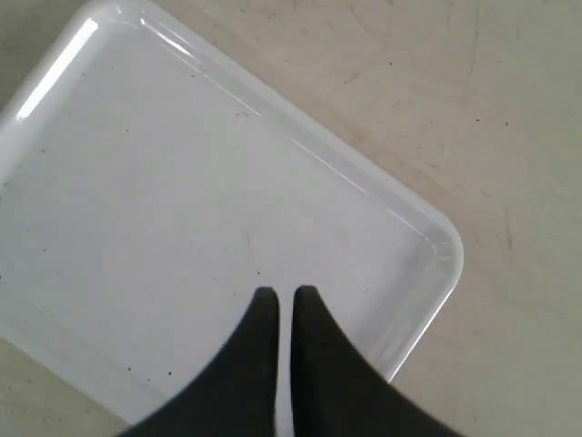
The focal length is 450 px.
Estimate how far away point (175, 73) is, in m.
0.257
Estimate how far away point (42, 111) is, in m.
0.252
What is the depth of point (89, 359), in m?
0.255
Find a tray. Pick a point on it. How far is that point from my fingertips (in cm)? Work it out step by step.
Where the fingertips would meet: at (287, 318), depth ≈ 12.0 cm
Tray: at (170, 188), depth ≈ 25.7 cm
Forward = object depth - fingertip depth = 25.7 - 12.0 = 13.7 cm
Right of the fingertips ≈ -6.8 cm
Down from the fingertips ≈ -3.8 cm
Distance = sqrt(forward^2 + right^2 + down^2) = sqrt(13.7^2 + (-6.8)^2 + (-3.8)^2) = 15.8 cm
